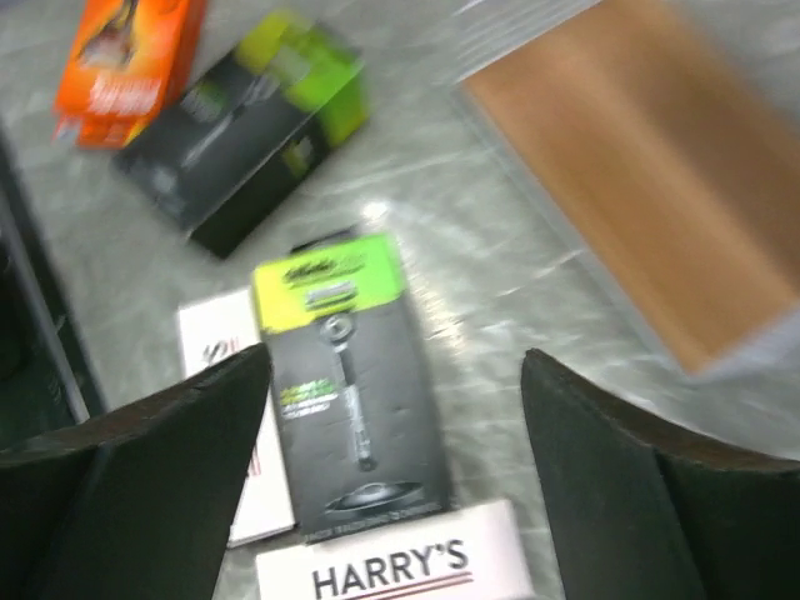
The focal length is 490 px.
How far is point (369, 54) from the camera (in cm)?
43.8
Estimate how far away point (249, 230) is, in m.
0.394
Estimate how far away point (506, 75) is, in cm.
41.1
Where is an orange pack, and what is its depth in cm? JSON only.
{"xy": [129, 65], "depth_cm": 42.7}
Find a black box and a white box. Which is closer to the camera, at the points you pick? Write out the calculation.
Black box: at (351, 386), depth ≈ 31.1 cm
White box: at (218, 325), depth ≈ 35.0 cm
Compare the depths: 31.1 < 35.0
Answer: black box
